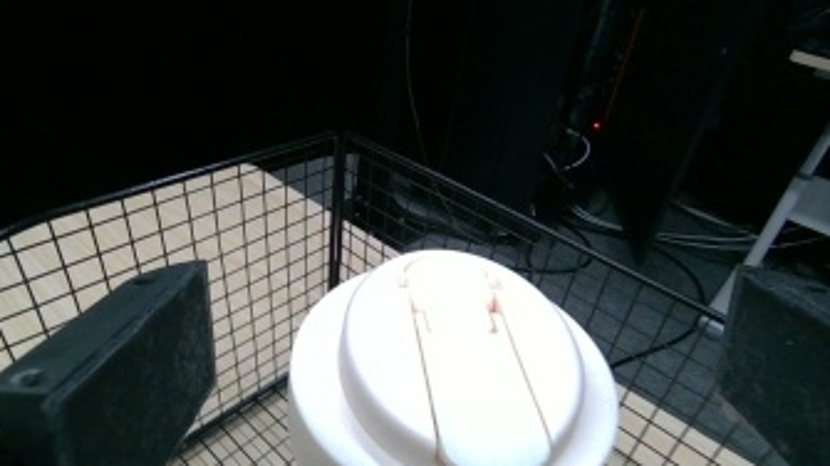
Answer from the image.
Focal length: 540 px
The true width of the lid is 59 mm.
